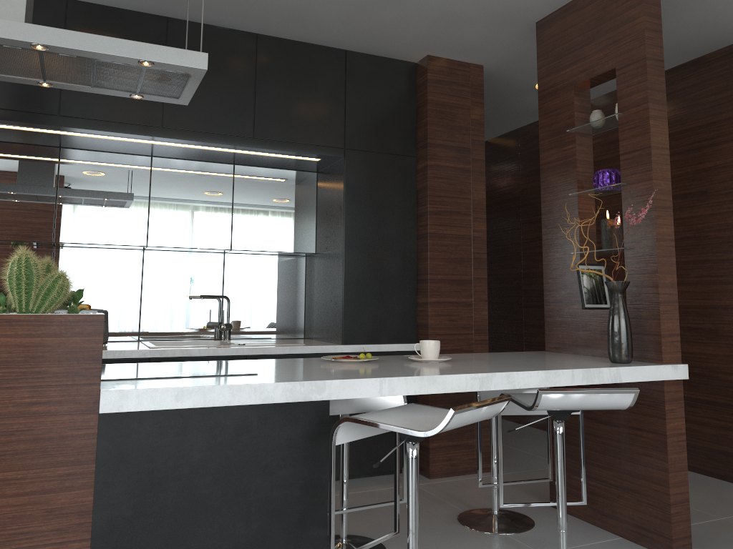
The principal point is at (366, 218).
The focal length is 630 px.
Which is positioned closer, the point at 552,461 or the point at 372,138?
the point at 552,461

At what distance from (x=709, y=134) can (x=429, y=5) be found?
1.95m

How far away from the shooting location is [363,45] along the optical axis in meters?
3.83

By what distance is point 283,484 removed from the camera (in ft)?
6.83

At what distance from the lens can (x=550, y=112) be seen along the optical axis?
334cm

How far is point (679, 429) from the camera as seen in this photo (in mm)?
2599

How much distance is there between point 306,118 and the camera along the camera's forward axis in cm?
373

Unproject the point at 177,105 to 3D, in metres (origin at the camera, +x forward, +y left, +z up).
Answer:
(3.43, 1.02, 0.61)

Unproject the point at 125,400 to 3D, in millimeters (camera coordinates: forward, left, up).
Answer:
(1728, 658, -499)

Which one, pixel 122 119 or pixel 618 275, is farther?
pixel 618 275

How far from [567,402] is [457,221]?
1802 mm

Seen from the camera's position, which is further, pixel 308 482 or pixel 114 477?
pixel 308 482

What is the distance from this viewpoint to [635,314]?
108 inches

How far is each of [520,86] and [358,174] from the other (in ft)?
4.99

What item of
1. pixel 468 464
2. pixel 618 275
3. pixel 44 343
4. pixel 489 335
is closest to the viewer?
pixel 44 343

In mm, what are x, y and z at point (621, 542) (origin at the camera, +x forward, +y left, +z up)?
(2681, -1082, -1379)

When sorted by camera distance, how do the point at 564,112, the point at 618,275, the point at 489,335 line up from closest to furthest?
the point at 564,112
the point at 618,275
the point at 489,335

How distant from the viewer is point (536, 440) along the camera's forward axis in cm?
469

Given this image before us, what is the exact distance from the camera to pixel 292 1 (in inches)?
129

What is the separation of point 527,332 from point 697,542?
266 cm

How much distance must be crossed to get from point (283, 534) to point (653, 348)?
1.66 meters

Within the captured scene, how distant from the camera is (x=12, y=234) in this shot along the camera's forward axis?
3.45 meters

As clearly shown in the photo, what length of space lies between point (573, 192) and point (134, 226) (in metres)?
2.46
